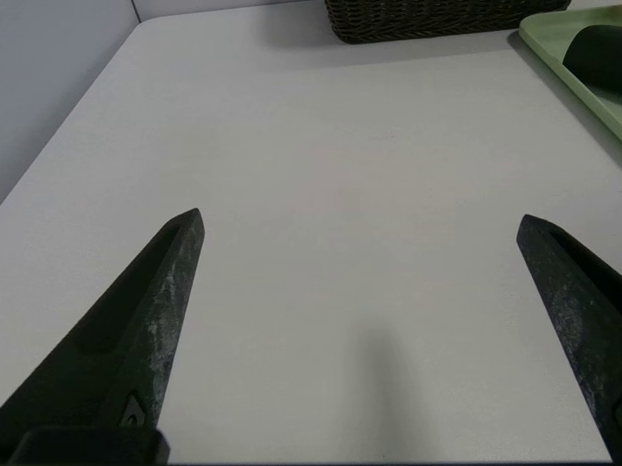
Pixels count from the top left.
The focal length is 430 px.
**Question:** Checking: how far is the surface at (484, 368) from the surface at (545, 109)? Report lengths in millimetres. A rough figure will do.
**Answer:** 225 mm

**Question:** What's the depth of the surface at (545, 109) in this frame? Report lengths in millimetres. A rough figure will do.
**Answer:** 311 mm

**Question:** What's the camera's distance to the surface at (250, 431)? Report lengths in millimetres. A rough figure will do.
**Answer:** 172 mm

**Question:** Give me the range from the camera to the surface at (601, 123). Report lengths in millimetres. A rough figure will do.
**Answer:** 291 mm

**Question:** Could you estimate how far the surface at (476, 124) is from the camera? Report lengths in millimetres. A rough figure will do.
**Answer:** 307 mm

**Question:** Distance of the surface at (379, 299) from the lens? Report lengths in millimetres. A rough figure will do.
**Answer:** 209 mm

**Question:** Tell me if the surface at (407, 204) is beyond 500 mm from the camera.
**Answer:** No

**Question:** The surface at (484, 368) — depth? Report lengths in millimetres. A rough figure will do.
**Answer:** 178 mm

